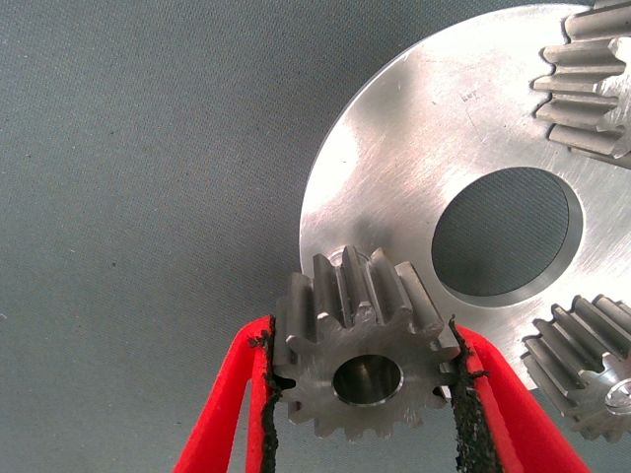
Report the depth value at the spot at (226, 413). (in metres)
0.070 meters.
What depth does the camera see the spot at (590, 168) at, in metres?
0.118 meters.
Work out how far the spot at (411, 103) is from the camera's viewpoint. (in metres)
0.105 meters.
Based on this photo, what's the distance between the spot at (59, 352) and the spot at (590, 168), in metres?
0.203 meters.
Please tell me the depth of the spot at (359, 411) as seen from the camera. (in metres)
0.086 meters.
